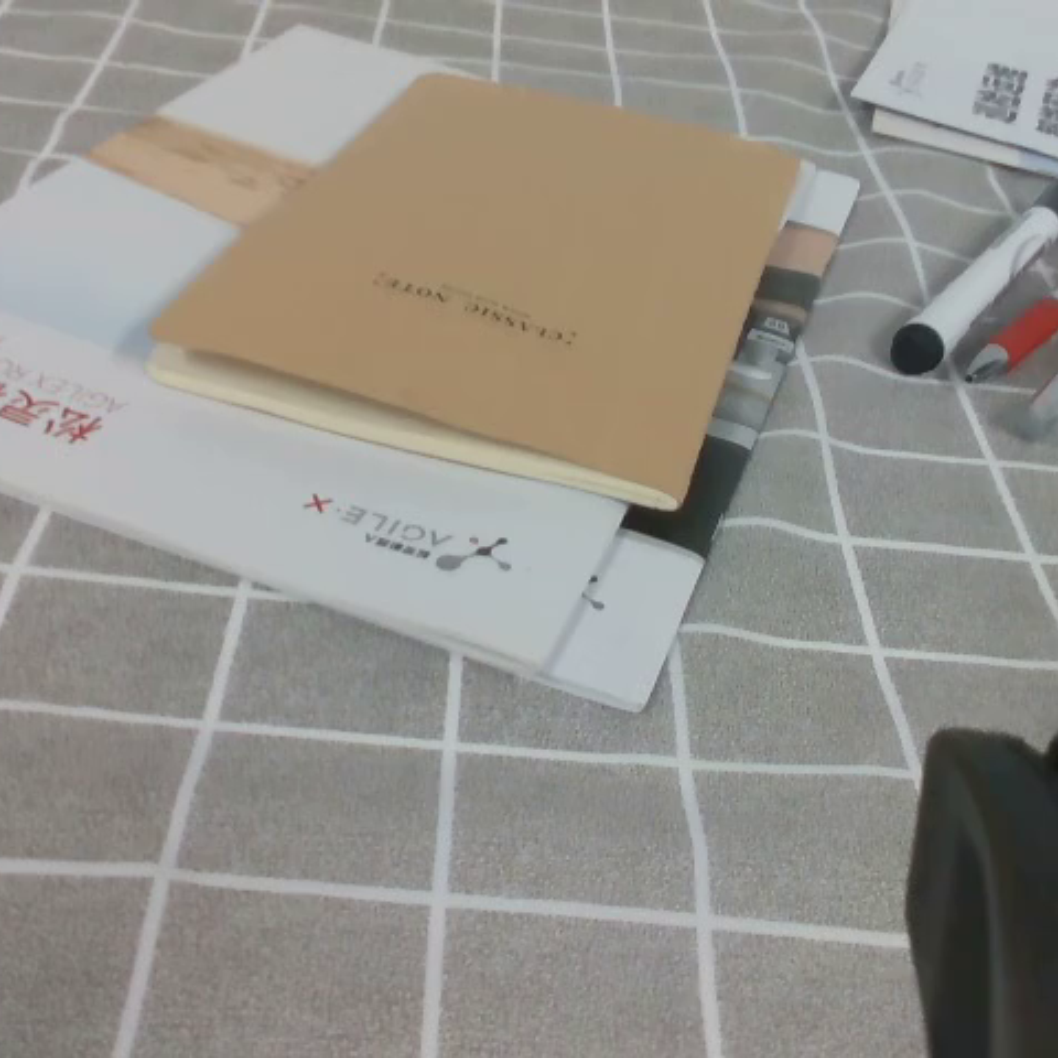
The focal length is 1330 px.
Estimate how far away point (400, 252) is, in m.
0.39
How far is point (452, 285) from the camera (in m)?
0.38
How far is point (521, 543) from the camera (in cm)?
31.3
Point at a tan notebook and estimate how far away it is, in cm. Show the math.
Location: (510, 285)
Edge pixels: (259, 218), (740, 332)
Size in pixels = sqrt((740 - 259)^2 + (332 - 218)^2) = 494 px
Actual size ≈ 14.3 cm
Distance from the camera = focal length * actual size / size in pixels = 1330 * 14.3 / 494 = 38.5 cm
